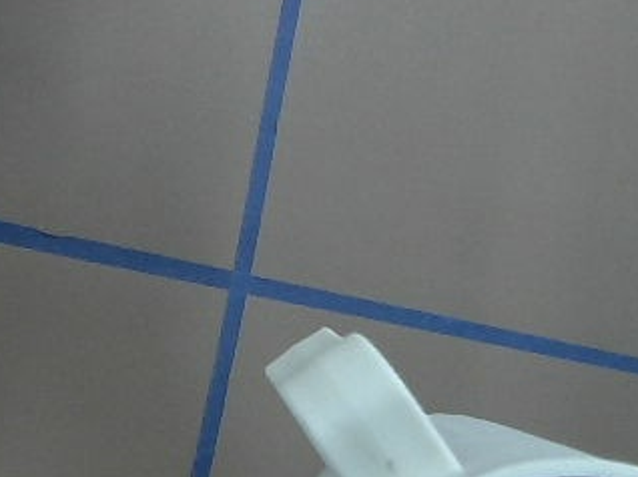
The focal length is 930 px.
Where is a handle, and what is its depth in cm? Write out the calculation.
Position in the image: (352, 403)
Edge pixels: (317, 452), (408, 389)
Apparent size = √((408 - 317)² + (452 - 389)²) = 111 px
True size ≈ 2.2 cm
Depth = focal length × true size / apparent size = 930 × 2.2 / 111 = 18.4 cm
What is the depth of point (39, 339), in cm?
42.1
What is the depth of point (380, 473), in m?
0.186
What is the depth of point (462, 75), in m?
0.517
